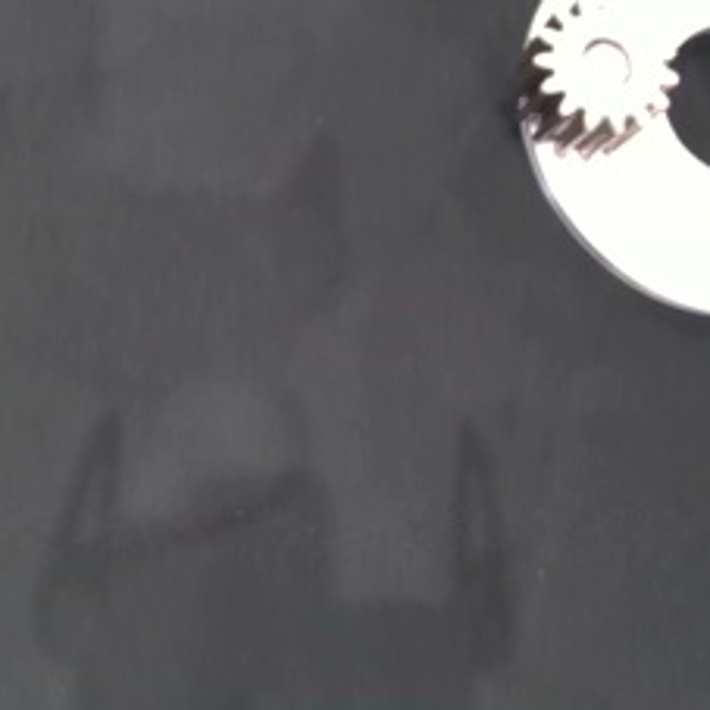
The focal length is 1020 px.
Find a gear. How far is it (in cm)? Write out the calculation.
Pixel: (598, 79)
Opposite edges: (532, 44), (642, 127)
Apparent span = √((642 − 532)² + (127 − 44)²) = 138 px
Actual span ≈ 4.0 cm
Depth = focal length × actual span / apparent span = 1020 × 4.0 / 138 = 29.6 cm
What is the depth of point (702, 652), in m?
0.297
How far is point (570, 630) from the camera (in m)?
0.294
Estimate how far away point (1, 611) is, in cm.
28.0
